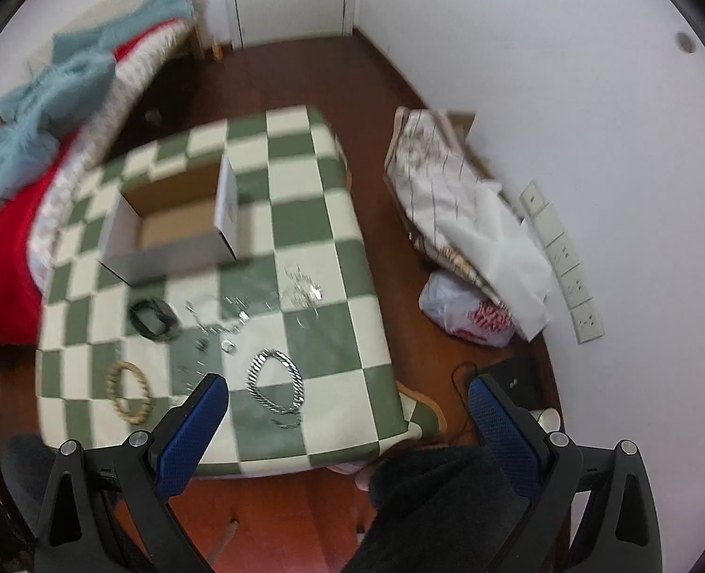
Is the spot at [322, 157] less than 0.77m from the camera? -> yes
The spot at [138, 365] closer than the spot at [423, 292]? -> yes
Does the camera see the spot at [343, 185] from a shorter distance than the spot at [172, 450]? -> no
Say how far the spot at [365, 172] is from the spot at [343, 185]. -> 0.669m
